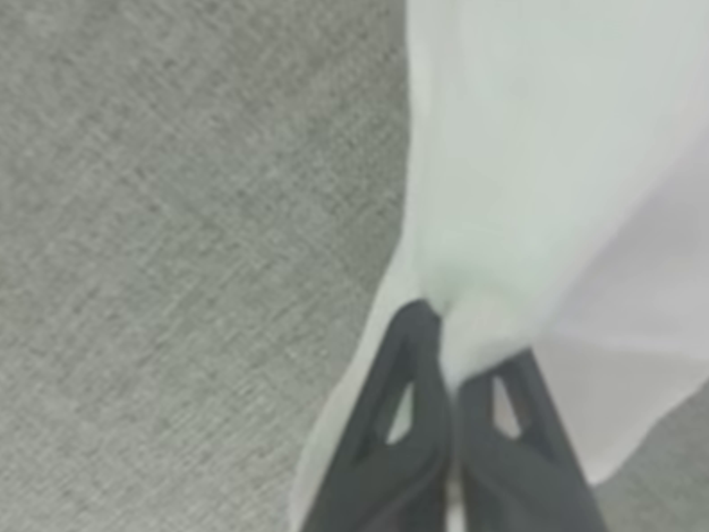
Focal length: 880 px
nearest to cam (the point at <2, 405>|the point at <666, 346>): The point at <666, 346>
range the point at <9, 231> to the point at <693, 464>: 10.7 centimeters
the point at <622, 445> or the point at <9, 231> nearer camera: The point at <622, 445>
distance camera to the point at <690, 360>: 11.2 centimeters
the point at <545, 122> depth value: 10.1 centimeters
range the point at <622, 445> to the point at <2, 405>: 10.7 centimeters
